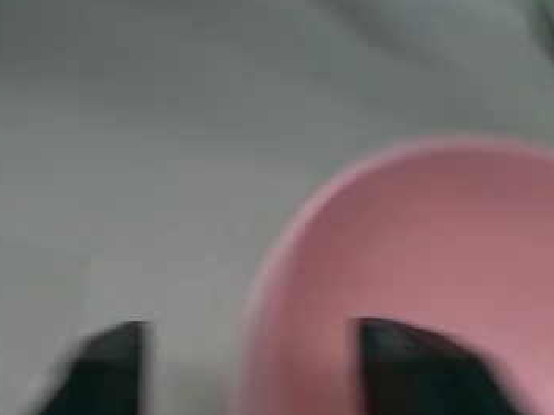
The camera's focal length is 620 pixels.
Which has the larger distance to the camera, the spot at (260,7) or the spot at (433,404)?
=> The spot at (260,7)
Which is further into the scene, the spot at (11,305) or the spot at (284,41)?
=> The spot at (284,41)
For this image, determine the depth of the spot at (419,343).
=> 3 inches
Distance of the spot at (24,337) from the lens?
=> 5 inches
